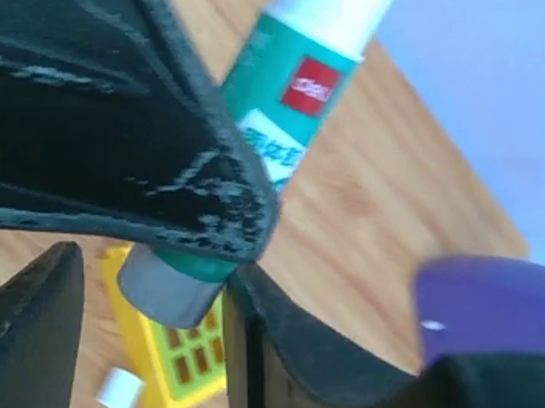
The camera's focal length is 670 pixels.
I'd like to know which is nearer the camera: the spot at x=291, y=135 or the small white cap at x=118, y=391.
the spot at x=291, y=135
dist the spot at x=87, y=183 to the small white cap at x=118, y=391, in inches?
~11.9 in
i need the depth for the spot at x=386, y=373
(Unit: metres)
Approximately 0.079 m.
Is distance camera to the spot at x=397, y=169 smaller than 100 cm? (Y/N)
Y
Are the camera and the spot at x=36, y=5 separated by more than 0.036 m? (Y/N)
Y
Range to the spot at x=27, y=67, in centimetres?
8.7 cm.
